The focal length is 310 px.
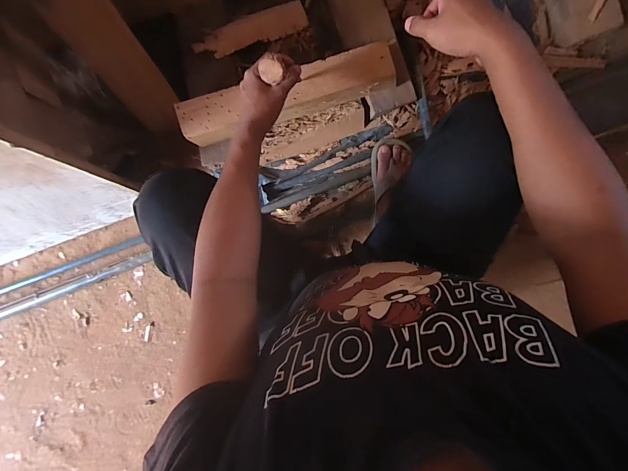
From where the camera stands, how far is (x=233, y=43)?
74.6 cm

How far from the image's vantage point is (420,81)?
78.1 cm

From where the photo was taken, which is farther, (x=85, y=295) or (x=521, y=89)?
(x=85, y=295)

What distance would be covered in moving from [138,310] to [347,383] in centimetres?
87.5

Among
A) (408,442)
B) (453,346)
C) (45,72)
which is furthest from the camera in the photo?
(45,72)

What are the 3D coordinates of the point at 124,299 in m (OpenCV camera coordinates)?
(-0.541, 0.183, 0.900)

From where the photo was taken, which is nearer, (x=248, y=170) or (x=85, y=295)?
(x=248, y=170)

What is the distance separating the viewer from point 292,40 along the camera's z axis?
0.809m

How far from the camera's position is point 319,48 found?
0.823 metres

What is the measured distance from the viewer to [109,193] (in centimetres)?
72.3

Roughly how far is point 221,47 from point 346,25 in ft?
1.024

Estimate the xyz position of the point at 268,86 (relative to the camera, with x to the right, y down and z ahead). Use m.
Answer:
(-0.071, -0.232, 0.492)

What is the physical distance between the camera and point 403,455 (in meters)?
0.183

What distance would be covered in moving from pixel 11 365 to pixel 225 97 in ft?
3.211

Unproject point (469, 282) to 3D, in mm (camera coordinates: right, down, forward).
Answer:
(147, 45, 296)

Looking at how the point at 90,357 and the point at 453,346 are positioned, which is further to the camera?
the point at 90,357

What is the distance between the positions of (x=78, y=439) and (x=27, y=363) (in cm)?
26.3

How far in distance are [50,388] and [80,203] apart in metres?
0.585

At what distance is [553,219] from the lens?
33.9cm

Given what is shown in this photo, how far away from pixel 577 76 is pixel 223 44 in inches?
35.41

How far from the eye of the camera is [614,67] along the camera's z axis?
836 mm

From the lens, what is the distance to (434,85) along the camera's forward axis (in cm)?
82.0

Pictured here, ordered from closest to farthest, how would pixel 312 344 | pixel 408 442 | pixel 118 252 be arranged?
1. pixel 408 442
2. pixel 312 344
3. pixel 118 252
